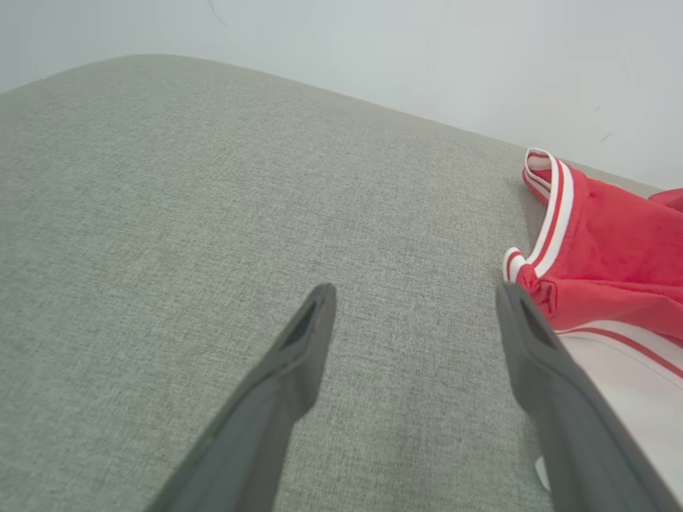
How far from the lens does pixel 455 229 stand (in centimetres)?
24.3

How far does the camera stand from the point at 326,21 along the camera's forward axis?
0.558m

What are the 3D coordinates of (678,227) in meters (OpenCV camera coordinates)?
(0.207, -0.019, 0.207)

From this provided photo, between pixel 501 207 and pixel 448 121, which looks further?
pixel 448 121

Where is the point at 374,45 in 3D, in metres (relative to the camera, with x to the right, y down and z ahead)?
(0.048, -0.291, 0.558)

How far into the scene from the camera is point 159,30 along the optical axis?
61.8cm

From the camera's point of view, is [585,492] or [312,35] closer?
[585,492]

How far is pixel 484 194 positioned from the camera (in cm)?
28.6

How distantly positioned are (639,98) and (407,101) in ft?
1.092

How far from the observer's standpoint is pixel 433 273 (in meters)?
0.213

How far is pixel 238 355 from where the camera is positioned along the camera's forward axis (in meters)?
0.171

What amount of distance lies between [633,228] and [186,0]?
2.066 feet

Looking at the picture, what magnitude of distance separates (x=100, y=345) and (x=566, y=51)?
60.3 cm

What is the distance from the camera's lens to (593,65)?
49.4 cm

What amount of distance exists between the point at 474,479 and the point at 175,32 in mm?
685

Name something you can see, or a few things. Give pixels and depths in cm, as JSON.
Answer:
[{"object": "garment", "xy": [628, 241], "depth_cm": 21.2}]

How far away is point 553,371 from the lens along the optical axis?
0.069 meters

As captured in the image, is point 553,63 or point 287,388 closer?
point 287,388
